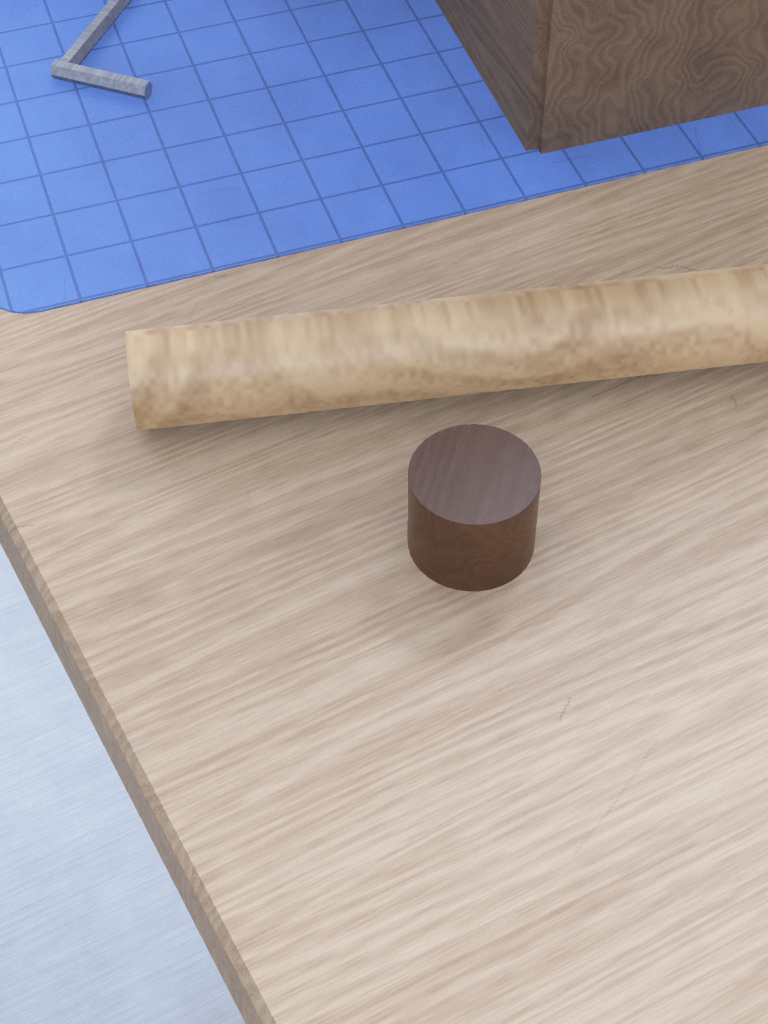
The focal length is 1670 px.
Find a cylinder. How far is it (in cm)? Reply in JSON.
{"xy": [473, 506], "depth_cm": 37.3}
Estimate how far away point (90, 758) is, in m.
1.406
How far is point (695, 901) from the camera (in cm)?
33.8
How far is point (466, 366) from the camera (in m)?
0.410
